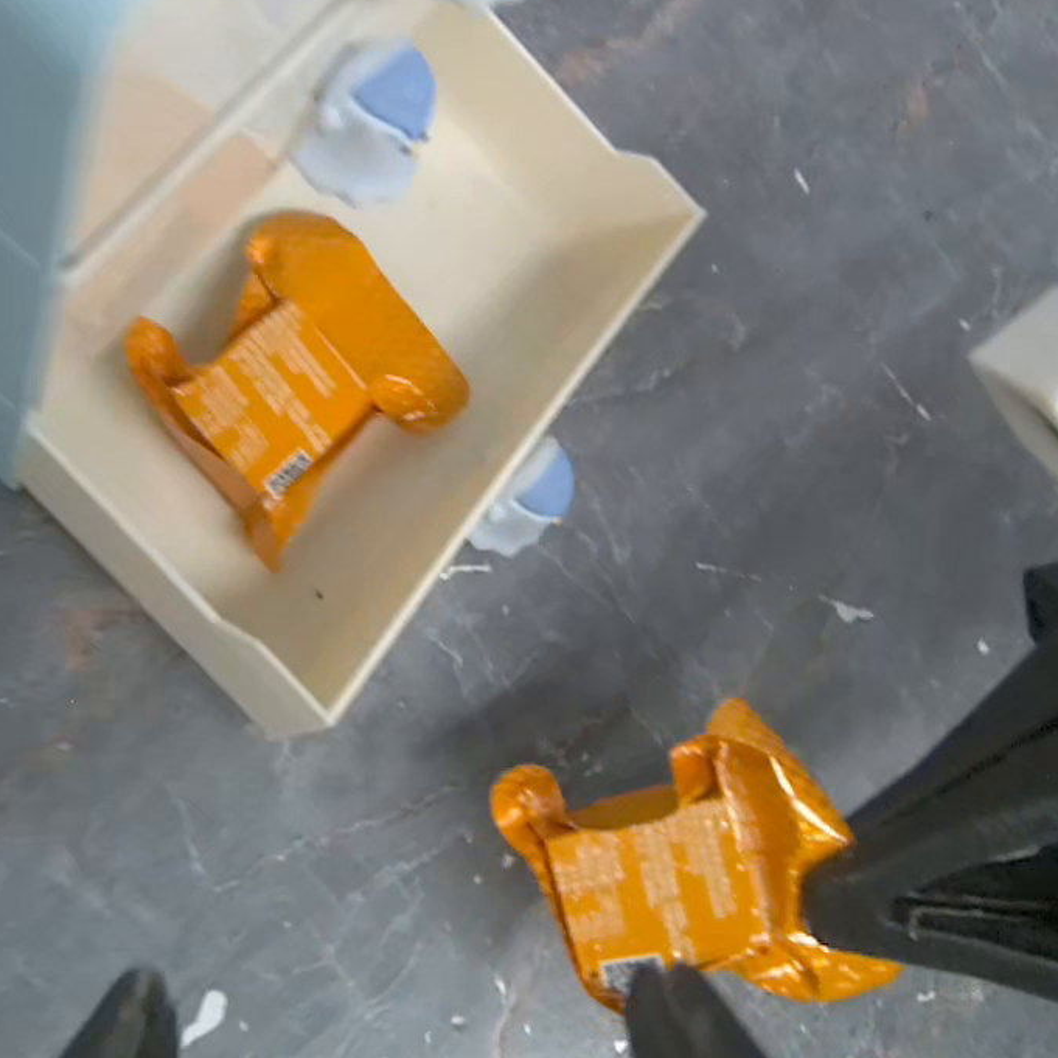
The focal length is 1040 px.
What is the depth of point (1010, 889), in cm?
22.4
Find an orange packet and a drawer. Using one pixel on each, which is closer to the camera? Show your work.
Orange packet: at (678, 867), depth: about 22.1 cm
Drawer: at (532, 233), depth: about 32.0 cm
Comparison: 22.1 < 32.0
Closer: orange packet
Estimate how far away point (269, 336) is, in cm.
25.7
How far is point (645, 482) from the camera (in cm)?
31.4
